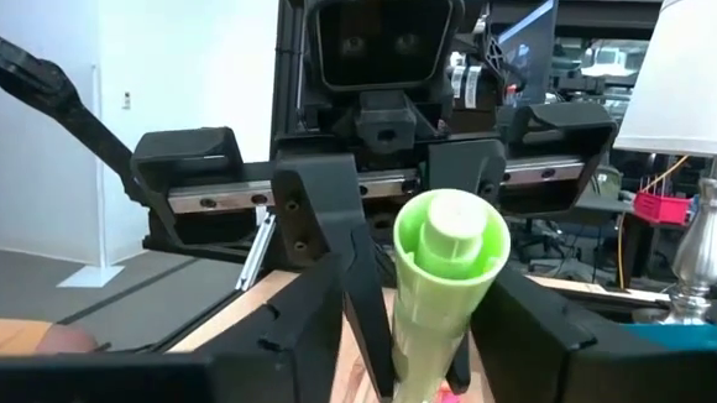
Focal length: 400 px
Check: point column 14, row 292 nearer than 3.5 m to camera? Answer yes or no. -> yes
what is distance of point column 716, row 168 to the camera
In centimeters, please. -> 50 cm
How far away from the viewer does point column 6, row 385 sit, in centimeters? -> 4 cm
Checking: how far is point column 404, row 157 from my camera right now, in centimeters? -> 16 cm
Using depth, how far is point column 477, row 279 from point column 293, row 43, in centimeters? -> 69 cm
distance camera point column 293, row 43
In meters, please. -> 0.68 m
